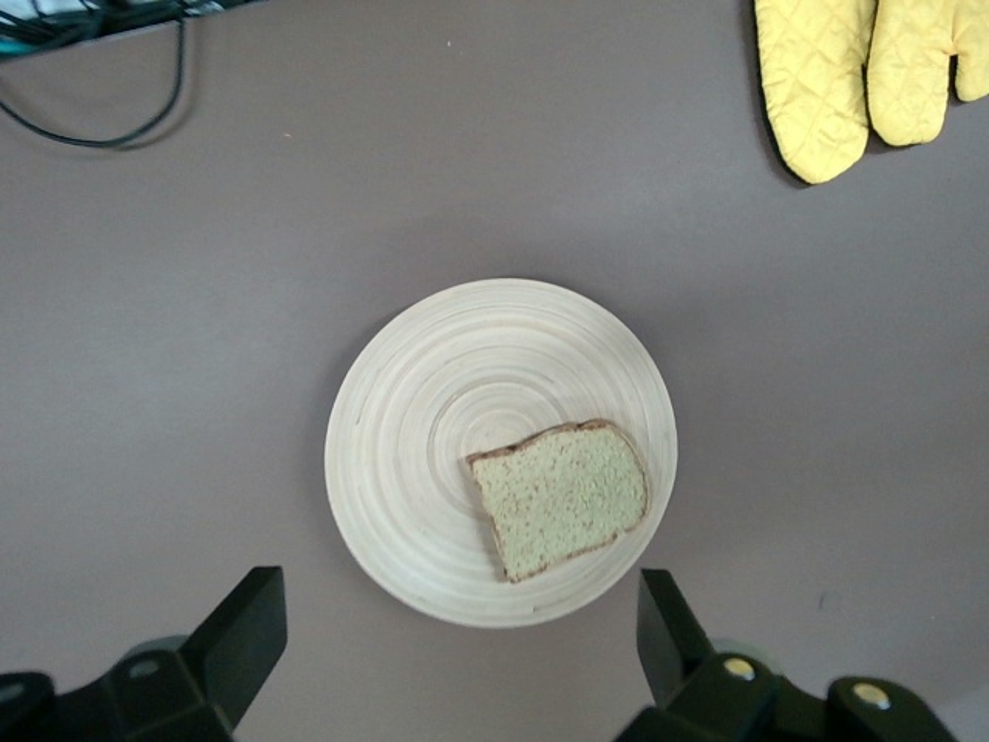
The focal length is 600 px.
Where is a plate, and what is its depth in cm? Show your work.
Position in the image: (419, 402)
Edges: (422, 612), (580, 295)
Size in the image = sqrt((580 - 422)^2 + (612 - 295)^2) = 354 px
True size ≈ 30.8 cm
Depth = focal length * true size / size in the image = 600 * 30.8 / 354 = 52.2 cm
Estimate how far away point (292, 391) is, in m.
0.518
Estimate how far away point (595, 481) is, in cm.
53.1
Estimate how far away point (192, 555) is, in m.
0.515
